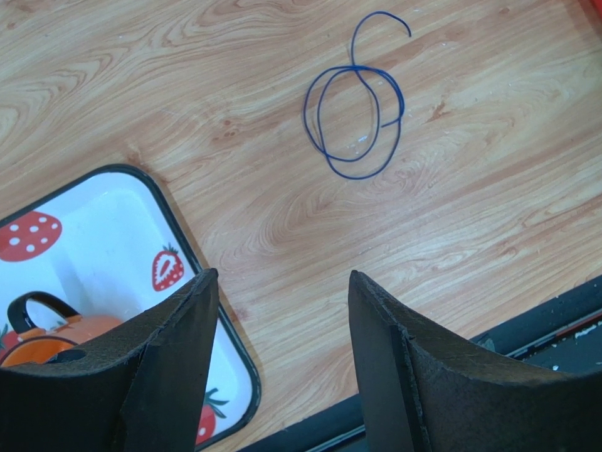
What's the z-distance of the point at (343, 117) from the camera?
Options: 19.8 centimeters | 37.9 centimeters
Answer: 37.9 centimeters
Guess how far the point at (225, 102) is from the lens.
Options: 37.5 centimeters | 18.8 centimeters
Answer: 37.5 centimeters
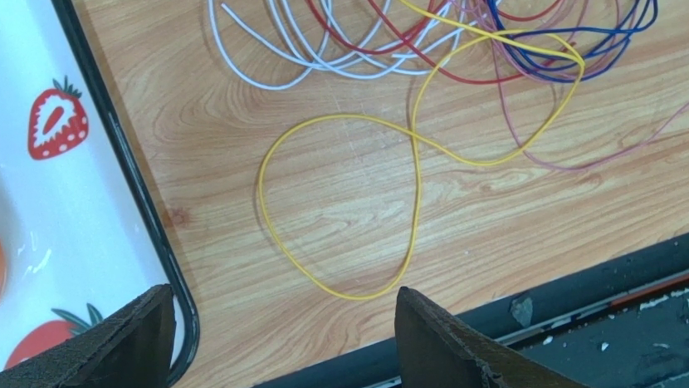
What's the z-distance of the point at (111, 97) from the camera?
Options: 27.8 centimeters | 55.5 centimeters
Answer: 27.8 centimeters
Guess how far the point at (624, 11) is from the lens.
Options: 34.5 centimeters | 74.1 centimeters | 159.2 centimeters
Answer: 34.5 centimeters
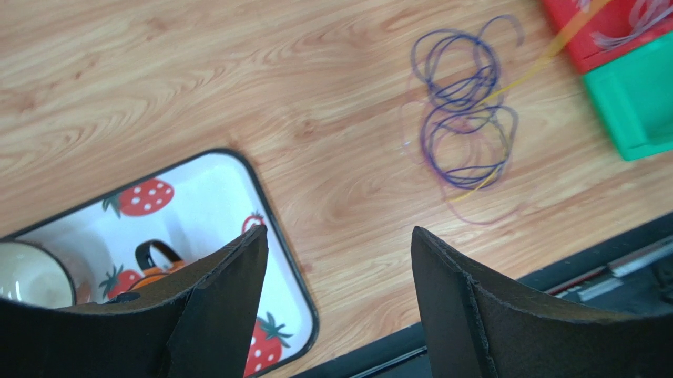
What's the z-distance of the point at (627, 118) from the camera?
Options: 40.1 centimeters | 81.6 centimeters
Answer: 40.1 centimeters
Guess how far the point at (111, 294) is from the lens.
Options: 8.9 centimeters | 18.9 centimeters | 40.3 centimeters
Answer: 40.3 centimeters
